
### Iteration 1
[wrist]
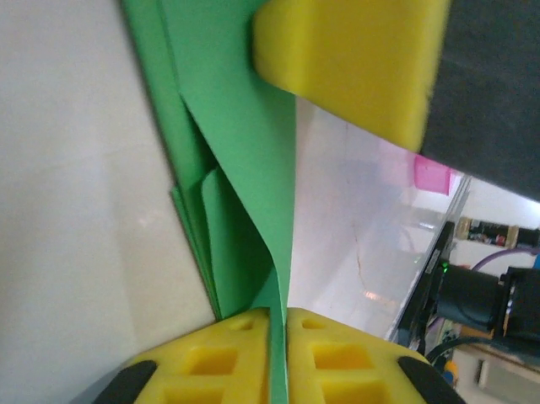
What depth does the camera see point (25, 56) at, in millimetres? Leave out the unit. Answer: 43

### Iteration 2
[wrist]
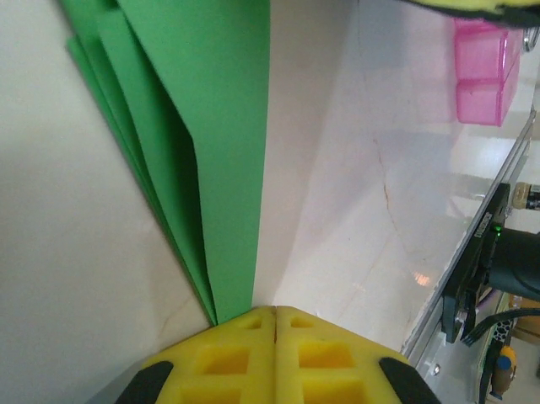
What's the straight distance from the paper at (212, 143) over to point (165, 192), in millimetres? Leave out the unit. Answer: 14
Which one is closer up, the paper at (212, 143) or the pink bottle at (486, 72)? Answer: paper
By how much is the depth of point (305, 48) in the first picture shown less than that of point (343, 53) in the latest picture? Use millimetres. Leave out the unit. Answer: 34
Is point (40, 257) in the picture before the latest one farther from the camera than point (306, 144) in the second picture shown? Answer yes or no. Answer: no
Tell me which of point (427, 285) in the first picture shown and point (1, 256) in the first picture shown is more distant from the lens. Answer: point (427, 285) in the first picture shown
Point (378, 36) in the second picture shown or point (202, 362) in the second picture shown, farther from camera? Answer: point (378, 36) in the second picture shown
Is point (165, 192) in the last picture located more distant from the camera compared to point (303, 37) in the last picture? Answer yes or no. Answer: no
